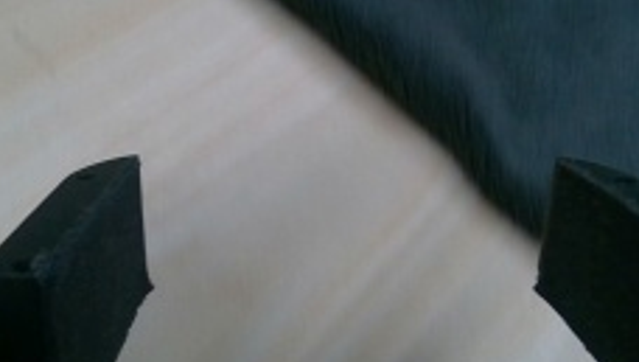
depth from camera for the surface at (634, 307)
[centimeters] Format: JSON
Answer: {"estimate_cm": 7.9}
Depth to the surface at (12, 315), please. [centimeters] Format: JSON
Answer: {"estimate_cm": 6.5}
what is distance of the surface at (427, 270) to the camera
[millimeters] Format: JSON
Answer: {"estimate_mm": 143}
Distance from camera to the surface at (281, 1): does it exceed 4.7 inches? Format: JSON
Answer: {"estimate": true}
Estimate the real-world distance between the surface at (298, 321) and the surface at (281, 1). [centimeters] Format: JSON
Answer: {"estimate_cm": 9.6}
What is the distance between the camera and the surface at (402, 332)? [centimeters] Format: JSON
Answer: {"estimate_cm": 13.5}
